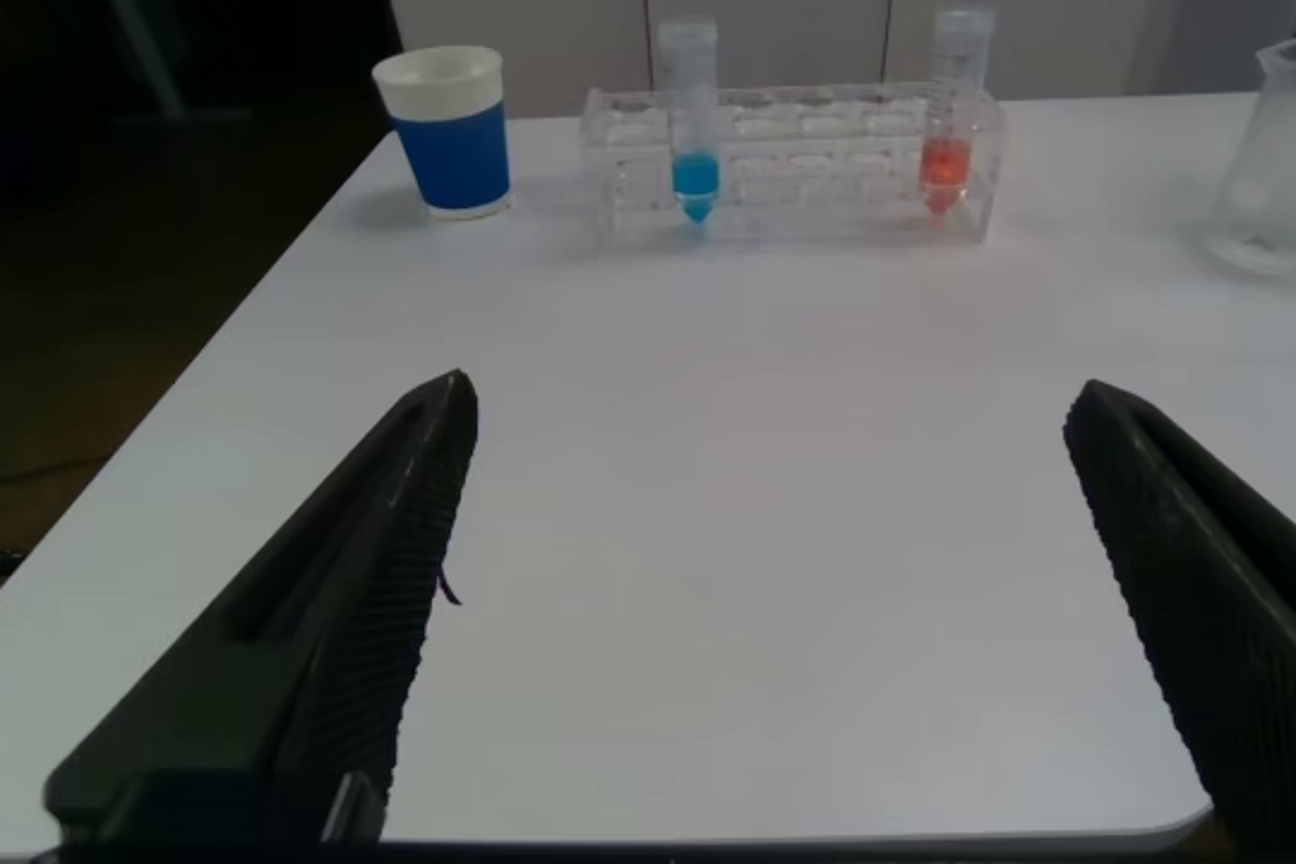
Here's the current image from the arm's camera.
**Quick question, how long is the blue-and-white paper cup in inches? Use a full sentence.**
The longest measurement of the blue-and-white paper cup is around 4.2 inches.

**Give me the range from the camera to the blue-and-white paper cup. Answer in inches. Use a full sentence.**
Looking through the camera, the blue-and-white paper cup is about 17.6 inches away.

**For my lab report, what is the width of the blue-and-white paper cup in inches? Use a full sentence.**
The physical width of the blue-and-white paper cup comes out to 2.5 inches.

